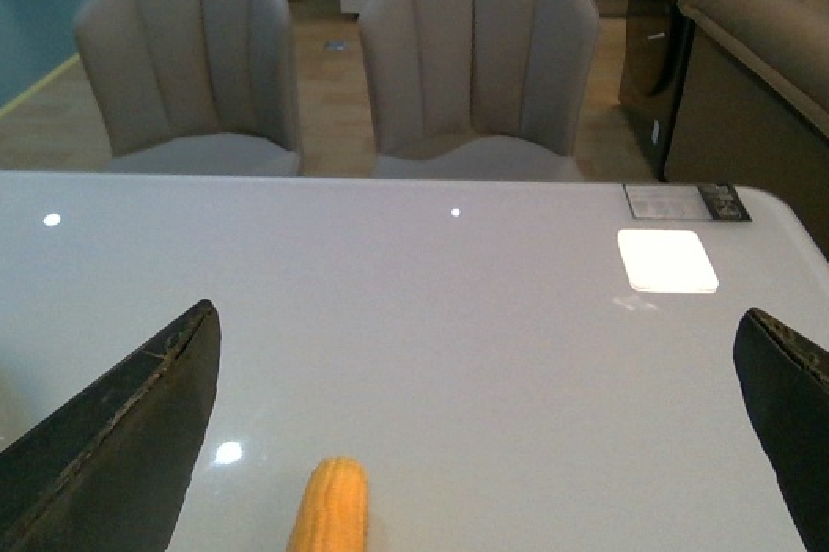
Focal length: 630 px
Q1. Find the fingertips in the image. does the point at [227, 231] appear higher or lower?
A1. higher

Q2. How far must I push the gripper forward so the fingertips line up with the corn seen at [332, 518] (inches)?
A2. approximately 5.6 in

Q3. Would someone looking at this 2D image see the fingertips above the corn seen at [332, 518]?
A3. yes

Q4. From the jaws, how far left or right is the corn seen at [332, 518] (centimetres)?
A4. 6.3 cm left

